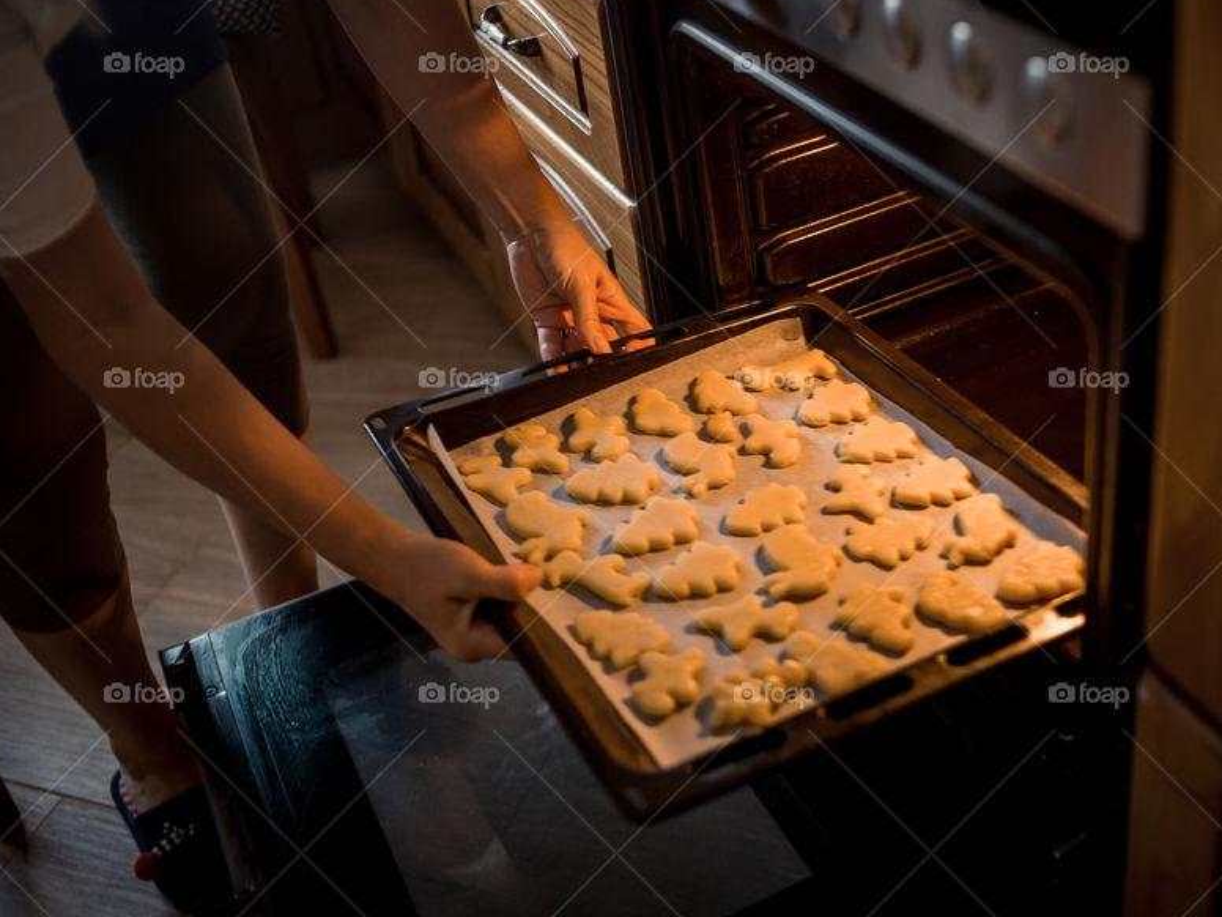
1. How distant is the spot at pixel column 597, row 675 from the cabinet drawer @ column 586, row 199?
1.9 ft
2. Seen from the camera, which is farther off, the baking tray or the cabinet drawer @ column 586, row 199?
The cabinet drawer
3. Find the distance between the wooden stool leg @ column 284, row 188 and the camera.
7.9 ft
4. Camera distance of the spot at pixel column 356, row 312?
8.4 ft
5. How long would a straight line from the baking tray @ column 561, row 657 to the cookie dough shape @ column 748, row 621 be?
0.4 ft
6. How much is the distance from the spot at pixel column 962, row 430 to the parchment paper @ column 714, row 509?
0.6 ft
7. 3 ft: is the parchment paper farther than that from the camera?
Yes
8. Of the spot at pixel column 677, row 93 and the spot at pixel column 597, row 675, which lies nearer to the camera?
The spot at pixel column 597, row 675
